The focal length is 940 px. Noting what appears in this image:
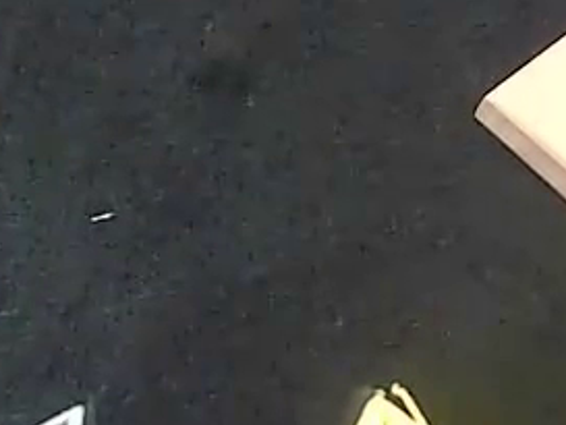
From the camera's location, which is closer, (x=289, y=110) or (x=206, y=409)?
(x=206, y=409)

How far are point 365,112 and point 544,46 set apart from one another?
0.137ft

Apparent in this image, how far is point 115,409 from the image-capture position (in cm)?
17.0

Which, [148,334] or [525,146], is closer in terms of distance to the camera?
[148,334]

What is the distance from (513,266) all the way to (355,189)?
0.033m

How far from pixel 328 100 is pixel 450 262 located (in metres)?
0.042

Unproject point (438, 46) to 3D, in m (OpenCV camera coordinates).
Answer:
(0.032, -0.035, 0.211)

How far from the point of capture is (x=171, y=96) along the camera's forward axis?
0.199m

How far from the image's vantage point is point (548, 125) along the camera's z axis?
20.1 cm

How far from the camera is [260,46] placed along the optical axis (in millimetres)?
206

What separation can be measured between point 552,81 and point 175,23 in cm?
7.9

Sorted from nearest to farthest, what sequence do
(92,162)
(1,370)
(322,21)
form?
(1,370)
(92,162)
(322,21)

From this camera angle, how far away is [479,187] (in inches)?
7.79

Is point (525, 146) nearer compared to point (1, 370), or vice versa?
point (1, 370)

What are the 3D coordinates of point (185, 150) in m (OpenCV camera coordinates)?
(-0.020, -0.013, 0.194)

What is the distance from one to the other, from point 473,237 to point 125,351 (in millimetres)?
72

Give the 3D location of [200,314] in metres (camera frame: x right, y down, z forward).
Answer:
(-0.016, 0.019, 0.180)

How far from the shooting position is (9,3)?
0.204 meters

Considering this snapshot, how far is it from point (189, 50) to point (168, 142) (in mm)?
22

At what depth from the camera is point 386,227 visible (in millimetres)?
192

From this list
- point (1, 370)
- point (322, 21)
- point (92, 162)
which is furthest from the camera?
point (322, 21)

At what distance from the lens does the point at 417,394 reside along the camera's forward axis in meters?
0.178

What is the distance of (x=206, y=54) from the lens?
0.204m
